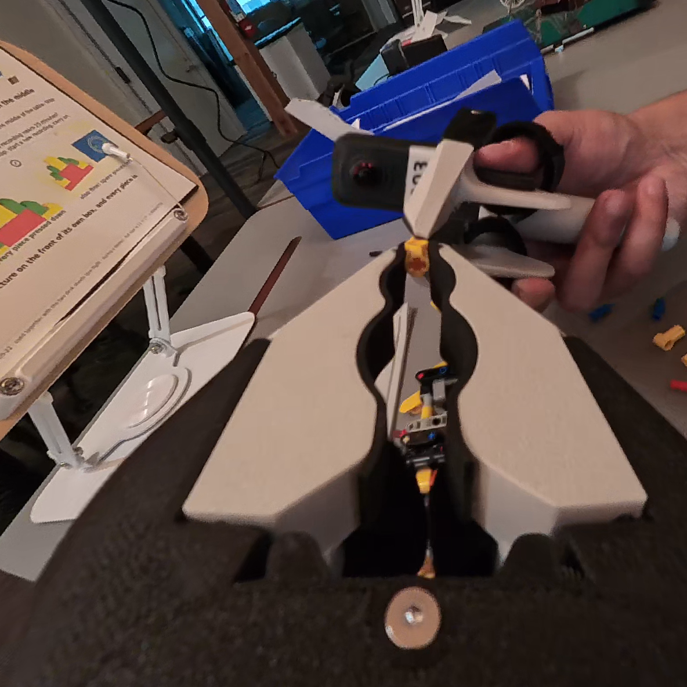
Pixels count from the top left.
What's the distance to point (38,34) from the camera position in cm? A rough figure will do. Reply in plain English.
Point (38,34) sits 411 centimetres from the camera.
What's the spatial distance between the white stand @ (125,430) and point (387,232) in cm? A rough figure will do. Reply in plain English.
Straight-line distance, the white stand @ (125,430) to point (387,232): 32 centimetres.
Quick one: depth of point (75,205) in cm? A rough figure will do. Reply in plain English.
From the viewpoint of this photo, point (75,205) is 41 centimetres away.
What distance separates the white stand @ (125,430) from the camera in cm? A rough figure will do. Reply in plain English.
From the lens, the white stand @ (125,430) is about 50 centimetres away.
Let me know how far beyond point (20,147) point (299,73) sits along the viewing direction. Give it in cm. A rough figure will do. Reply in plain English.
The front-to-back separation from point (20,147) back to point (299,73) is 440 centimetres.
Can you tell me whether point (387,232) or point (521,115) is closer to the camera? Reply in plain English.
Comparing point (387,232) and point (521,115), the smaller distance from the camera belongs to point (521,115).
